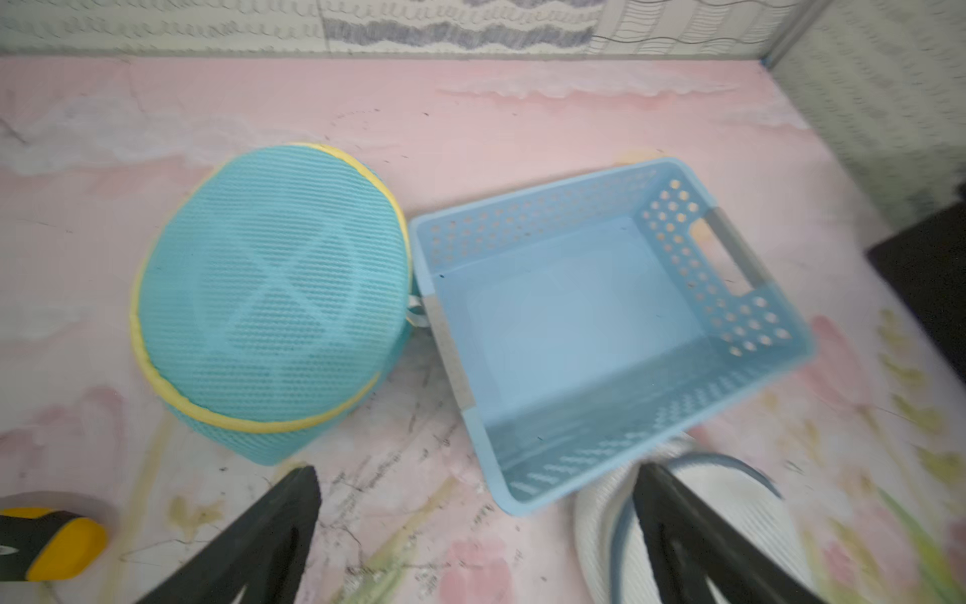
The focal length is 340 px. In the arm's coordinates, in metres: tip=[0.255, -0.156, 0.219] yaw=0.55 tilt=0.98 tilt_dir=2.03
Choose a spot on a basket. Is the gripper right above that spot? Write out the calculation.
Basket: at (598, 338)
Going straight down, the gripper lands at: (442, 490)
Gap right in the picture ≈ 0.152 m
Gap up in the picture ≈ 0.127 m
Picture right, in the arm's axes = (cos(yaw), sin(yaw)) = (cos(0.55), sin(0.55)) = (0.853, 0.523)
Picture up, in the arm's axes = (-sin(yaw), cos(yaw)) = (-0.523, 0.853)
Move = gap right · picture right + gap up · picture up = 0.152 · (0.853, 0.523) + 0.127 · (-0.523, 0.853) = (0.063, 0.188) m
Goal = tip + move = (0.255, -0.156) + (0.063, 0.188) = (0.318, 0.032) m
Distance to move = √(0.063² + 0.188²) = 0.198 m
Lined up (within 0.02 m)? 0.198 ≥ 0.02, so no
